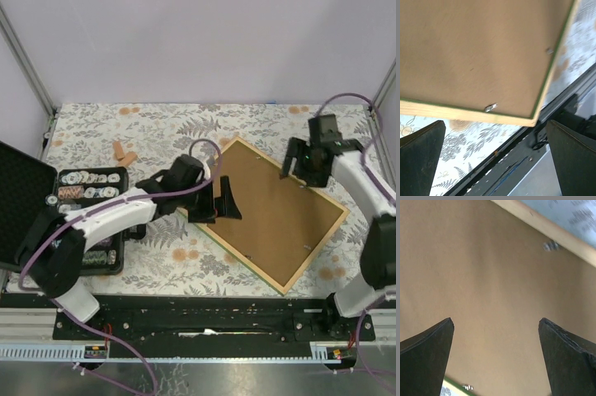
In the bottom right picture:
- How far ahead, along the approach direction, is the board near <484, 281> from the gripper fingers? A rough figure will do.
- 10 centimetres
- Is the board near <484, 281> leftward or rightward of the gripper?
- left
